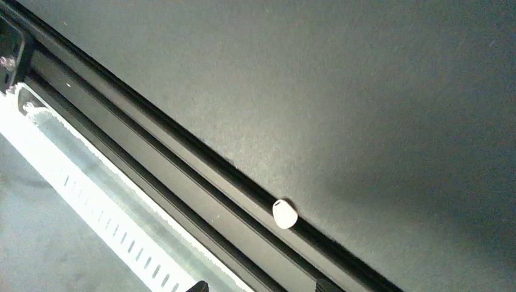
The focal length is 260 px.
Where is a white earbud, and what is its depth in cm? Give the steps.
Location: (283, 212)
Opposite edges: (273, 205), (293, 224)
Apparent size = sqrt((293 - 273)^2 + (224 - 205)^2) = 28 px
True size ≈ 1.8 cm
Distance = focal length * true size / apparent size = 260 * 1.8 / 28 = 16.7 cm
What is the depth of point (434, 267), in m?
0.151
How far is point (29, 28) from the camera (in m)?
0.266
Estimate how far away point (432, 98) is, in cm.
14.7
